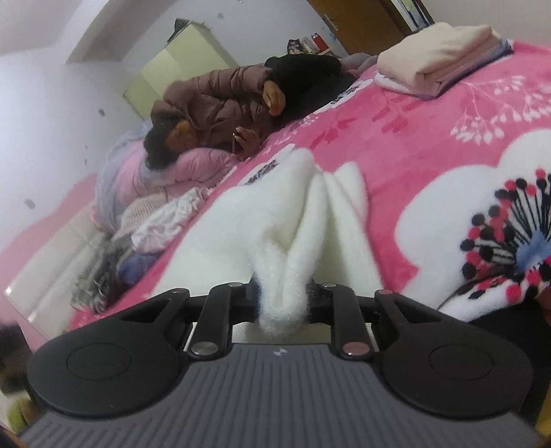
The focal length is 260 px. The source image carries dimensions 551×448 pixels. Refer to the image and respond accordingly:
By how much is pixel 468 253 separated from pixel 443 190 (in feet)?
0.235

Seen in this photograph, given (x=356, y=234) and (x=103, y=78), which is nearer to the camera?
(x=356, y=234)

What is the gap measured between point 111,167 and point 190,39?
1632mm

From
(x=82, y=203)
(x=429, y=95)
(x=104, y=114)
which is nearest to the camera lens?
(x=429, y=95)

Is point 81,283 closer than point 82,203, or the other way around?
point 81,283

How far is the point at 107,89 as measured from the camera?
2.040 m

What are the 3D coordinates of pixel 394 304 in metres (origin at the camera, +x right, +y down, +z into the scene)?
(0.039, 0.031, 0.077)

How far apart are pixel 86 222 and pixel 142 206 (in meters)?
0.708

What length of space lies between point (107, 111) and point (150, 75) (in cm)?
54.9

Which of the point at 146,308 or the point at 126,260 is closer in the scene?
the point at 146,308

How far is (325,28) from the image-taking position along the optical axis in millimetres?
1999

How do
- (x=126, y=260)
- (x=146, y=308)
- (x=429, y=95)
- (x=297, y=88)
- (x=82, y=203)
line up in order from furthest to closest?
1. (x=82, y=203)
2. (x=297, y=88)
3. (x=126, y=260)
4. (x=429, y=95)
5. (x=146, y=308)

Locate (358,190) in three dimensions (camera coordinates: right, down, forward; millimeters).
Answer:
(78, -23, 249)

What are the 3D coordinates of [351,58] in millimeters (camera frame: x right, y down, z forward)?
(318, -685, 964)

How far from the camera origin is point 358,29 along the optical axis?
1851mm

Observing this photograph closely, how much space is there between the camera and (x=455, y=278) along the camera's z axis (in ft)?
0.430

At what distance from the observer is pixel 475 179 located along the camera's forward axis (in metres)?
0.165

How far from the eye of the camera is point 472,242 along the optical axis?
5.28 inches

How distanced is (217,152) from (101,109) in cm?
183.6

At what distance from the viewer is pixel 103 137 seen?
1794 mm

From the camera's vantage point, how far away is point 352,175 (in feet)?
0.893

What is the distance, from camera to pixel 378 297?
8.3cm

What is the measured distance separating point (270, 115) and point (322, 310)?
1.011 meters
